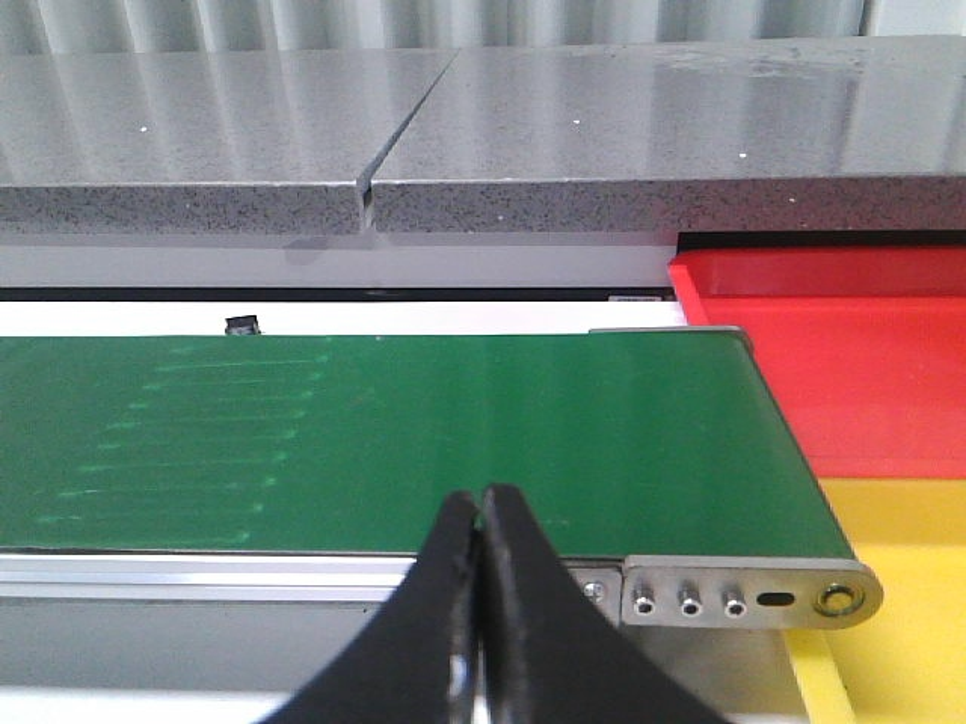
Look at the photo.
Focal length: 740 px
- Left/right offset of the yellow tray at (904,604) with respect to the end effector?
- Right by 16.9 cm.
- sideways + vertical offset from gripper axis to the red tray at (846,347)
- Right by 23.2 cm, down by 10.0 cm.
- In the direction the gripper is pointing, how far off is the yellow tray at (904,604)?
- 15.1 cm.
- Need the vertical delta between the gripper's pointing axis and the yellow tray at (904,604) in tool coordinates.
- Down by 13.4 cm.
